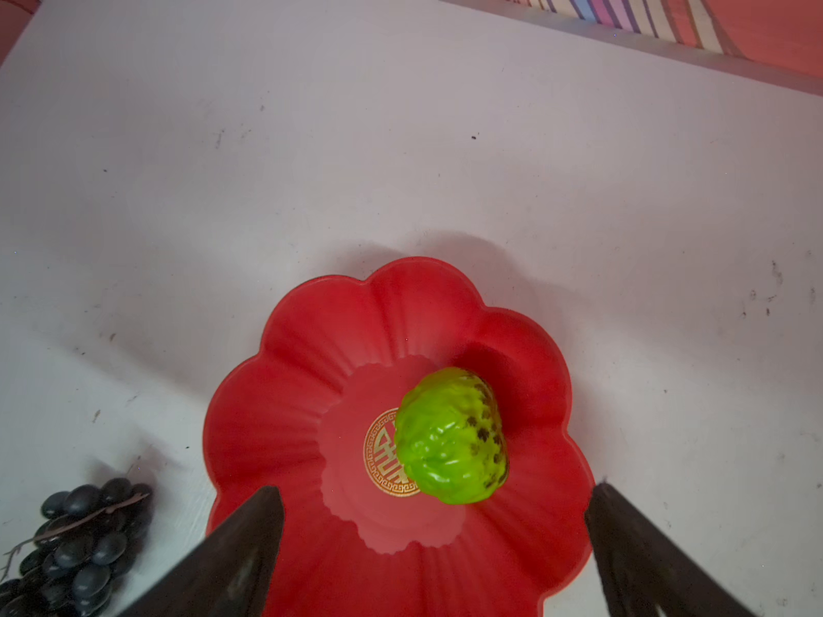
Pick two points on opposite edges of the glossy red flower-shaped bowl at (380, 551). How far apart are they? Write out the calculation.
True span ~ 24.1 cm
Edges: (203, 437), (569, 437)
Span in pixels = 569 - 203 = 366 px
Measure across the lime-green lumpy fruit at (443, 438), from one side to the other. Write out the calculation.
True span ~ 6.5 cm
Edges: (396, 448), (501, 426)
Span in pixels = sqrt((501 - 396)**2 + (448 - 426)**2) = 107 px
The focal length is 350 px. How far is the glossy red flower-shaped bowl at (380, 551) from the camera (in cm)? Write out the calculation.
Depth = focal length * true span / span in pixels = 350 * 24.1 / 366 = 23.0 cm
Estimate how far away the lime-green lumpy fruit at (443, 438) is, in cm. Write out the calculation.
Depth = focal length * true span / span in pixels = 350 * 6.5 / 107 = 21.3 cm
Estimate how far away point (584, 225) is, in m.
0.29
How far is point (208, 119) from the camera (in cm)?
34.9
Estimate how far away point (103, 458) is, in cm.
29.3
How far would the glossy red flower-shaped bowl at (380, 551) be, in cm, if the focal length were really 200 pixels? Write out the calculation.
Depth = focal length * true span / span in pixels = 200 * 24.1 / 366 = 13.2 cm
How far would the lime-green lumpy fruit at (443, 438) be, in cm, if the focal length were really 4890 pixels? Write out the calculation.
Depth = focal length * true span / span in pixels = 4890 * 6.5 / 107 = 297.1 cm
